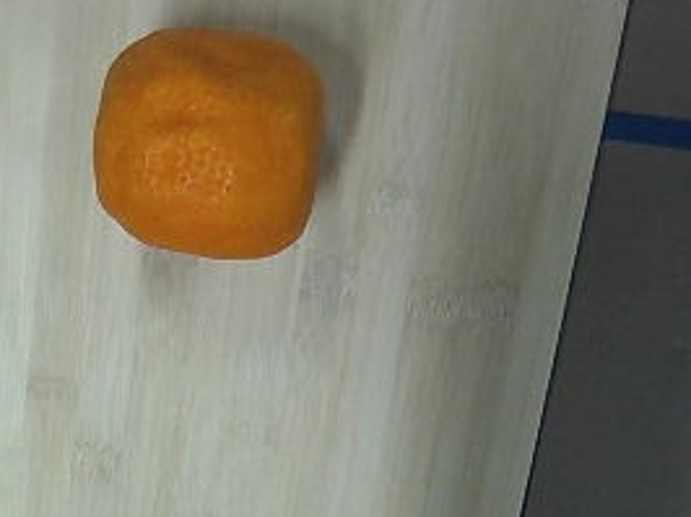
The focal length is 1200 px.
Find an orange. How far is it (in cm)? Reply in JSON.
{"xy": [211, 113], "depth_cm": 35.0}
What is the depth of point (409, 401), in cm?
44.3
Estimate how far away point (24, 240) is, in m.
0.433
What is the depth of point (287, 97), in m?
0.358
